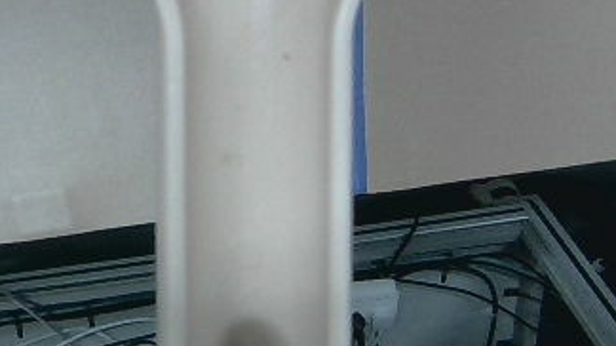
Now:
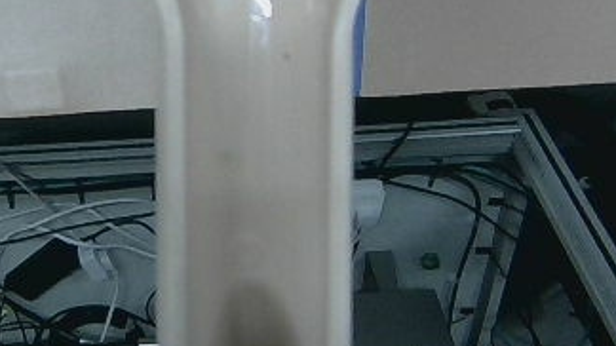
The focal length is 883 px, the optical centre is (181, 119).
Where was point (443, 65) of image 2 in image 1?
[447, 155]
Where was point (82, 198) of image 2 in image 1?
[92, 322]
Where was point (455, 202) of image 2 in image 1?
[470, 296]
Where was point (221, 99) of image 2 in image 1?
moved
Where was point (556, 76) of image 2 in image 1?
[559, 158]
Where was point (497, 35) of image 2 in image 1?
[496, 121]
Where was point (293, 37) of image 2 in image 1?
moved
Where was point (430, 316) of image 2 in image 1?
out of view
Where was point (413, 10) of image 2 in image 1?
[411, 103]
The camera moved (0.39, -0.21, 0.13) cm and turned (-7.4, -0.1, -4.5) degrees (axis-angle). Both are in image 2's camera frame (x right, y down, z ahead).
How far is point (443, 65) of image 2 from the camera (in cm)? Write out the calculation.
Same point in image 1: (447, 155)
Lens distortion: small
Without the rotation = (447, 155) rotated by (7.4, 0.1, 4.5) degrees = (450, 62)
Parallax in x = 450 - 443 = 7 px, too small to triangulate
Estimated depth ≈ 47.2 cm
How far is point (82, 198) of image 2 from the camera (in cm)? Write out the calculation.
Same point in image 1: (92, 322)
Lens distortion: small
Without the rotation = (92, 322) rotated by (7.4, 0.1, 4.5) degrees = (84, 198)
Parallax in x = 84 - 82 = 2 px, too small to triangulate
Estimated depth ≈ 139.2 cm
